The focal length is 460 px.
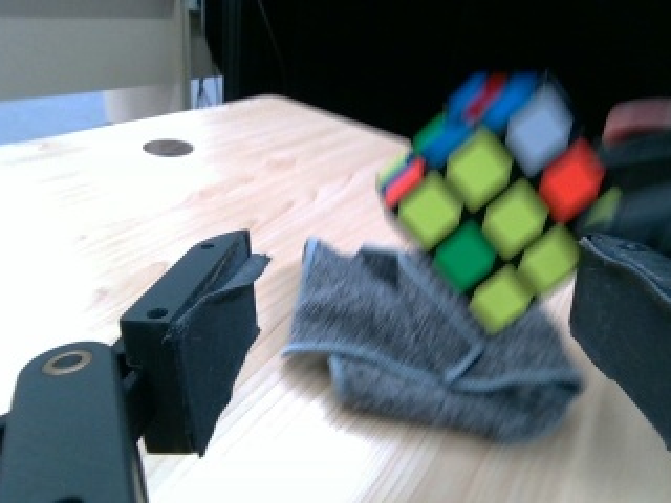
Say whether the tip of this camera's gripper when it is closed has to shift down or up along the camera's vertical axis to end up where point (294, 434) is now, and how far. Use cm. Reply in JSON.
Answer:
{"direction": "down", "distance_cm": 8.0}

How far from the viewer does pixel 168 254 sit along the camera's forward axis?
0.33m

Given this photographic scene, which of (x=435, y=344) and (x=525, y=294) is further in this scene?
(x=435, y=344)

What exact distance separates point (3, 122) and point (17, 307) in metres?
1.45

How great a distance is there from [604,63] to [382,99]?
0.57 meters

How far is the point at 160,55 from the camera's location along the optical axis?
1693mm

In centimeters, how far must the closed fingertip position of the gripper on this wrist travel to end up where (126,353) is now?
6.4

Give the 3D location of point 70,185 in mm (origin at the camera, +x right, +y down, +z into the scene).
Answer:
(-218, -54, 390)

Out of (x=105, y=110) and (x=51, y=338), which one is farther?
(x=105, y=110)

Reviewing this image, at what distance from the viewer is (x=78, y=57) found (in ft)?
4.87

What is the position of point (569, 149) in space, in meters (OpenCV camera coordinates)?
(0.084, -0.036, 0.157)

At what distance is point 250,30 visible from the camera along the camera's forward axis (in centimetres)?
139.1

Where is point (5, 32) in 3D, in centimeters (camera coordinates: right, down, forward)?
(-90.1, -60.1, 131.0)

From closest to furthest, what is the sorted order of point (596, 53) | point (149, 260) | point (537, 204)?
point (537, 204)
point (149, 260)
point (596, 53)

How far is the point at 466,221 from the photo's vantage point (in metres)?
0.17

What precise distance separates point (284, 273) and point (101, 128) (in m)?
0.31

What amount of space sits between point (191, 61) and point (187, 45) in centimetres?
6.5

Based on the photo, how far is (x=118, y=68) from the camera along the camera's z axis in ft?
5.22

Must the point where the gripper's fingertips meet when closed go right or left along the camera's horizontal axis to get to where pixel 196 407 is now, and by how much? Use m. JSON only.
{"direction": "left", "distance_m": 0.041}

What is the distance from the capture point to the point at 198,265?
0.09 meters

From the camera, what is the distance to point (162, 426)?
7.8cm

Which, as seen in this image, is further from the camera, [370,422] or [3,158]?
[3,158]

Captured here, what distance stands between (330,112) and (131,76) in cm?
76.0

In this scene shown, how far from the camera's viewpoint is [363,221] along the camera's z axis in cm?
40.3

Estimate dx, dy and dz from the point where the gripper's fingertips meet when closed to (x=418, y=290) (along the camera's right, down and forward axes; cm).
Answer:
(3.1, 1.5, 15.1)

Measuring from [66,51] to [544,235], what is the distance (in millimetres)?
1681

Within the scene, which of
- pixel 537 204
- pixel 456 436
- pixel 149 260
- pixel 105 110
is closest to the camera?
pixel 537 204
